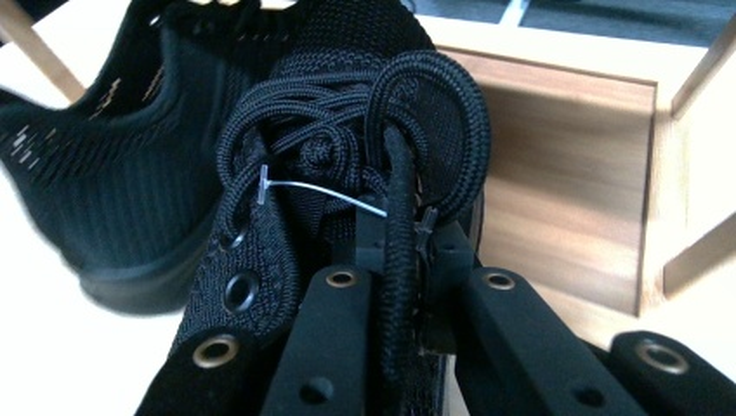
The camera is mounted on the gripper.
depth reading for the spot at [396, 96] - 9.9 cm
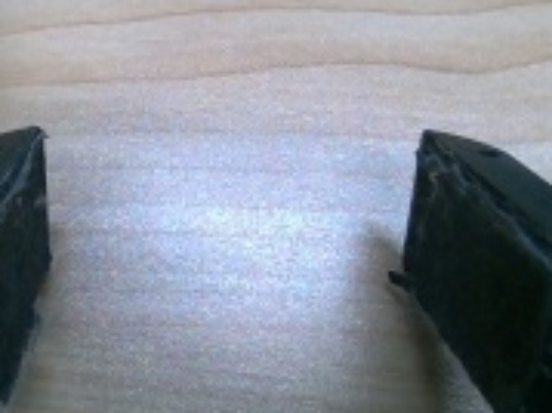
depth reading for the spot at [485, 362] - 8.3 cm
